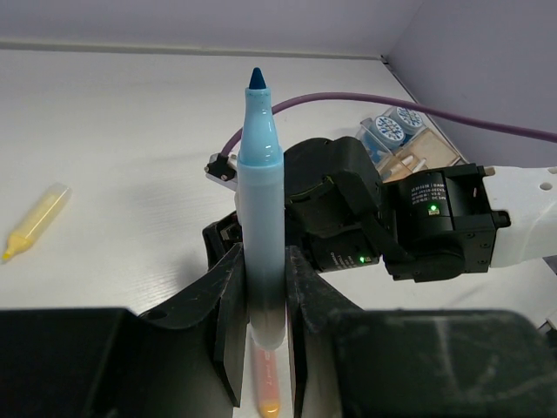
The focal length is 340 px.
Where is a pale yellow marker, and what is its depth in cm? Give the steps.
Pixel: (57, 195)
Endpoints: (26, 216), (44, 231)
Size in the image = √((44 - 26)² + (231 - 216)²) = 23 px
Real size ≈ 2.4 cm
Depth = focal length × real size / size in the image = 340 × 2.4 / 23 = 35.5 cm
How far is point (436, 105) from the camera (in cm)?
87.0
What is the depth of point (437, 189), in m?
0.252
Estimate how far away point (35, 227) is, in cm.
36.2
